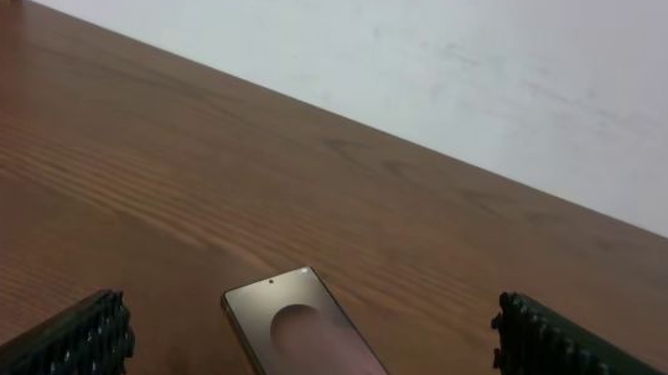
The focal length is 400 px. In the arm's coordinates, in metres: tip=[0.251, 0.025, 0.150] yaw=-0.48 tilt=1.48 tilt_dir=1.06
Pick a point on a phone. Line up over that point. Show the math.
Phone: at (312, 358)
Spot straight below the gripper: below the picture
Offset right in the picture ≈ 0.045 m
Offset up in the picture ≈ 0.094 m
Picture right, in the arm's axes = (cos(yaw), sin(yaw)) = (cos(-0.48), sin(-0.48)) = (0.887, -0.462)
Picture up, in the arm's axes = (-sin(yaw), cos(yaw)) = (0.462, 0.887)
Move = offset right · picture right + offset up · picture up = 0.045 · (0.887, -0.462) + 0.094 · (0.462, 0.887) = (0.083, 0.063) m
Goal = tip + move = (0.251, 0.025) + (0.083, 0.063) = (0.334, 0.088) m
Length of the move = √(0.083² + 0.063²) = 0.104 m
Already lined up (within 0.02 m)? 0.104 ≥ 0.02, so no
